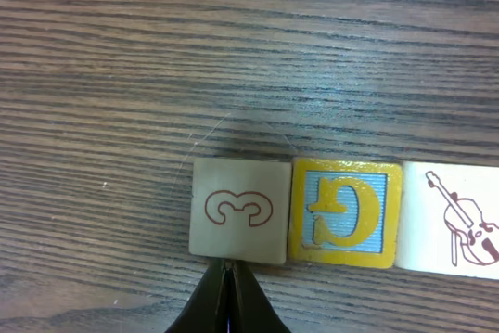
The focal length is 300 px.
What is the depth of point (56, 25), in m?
0.129
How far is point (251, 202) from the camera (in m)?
0.088
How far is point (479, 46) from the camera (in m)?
0.106
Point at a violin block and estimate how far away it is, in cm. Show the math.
Pixel: (455, 238)
Edges: (453, 273), (462, 165)
Span in the image = √((462 − 453)² + (273 − 165)²) = 108 px
True span ≈ 3.0 cm
Depth = focal length × true span / span in the image = 300 × 3.0 / 108 = 8.3 cm
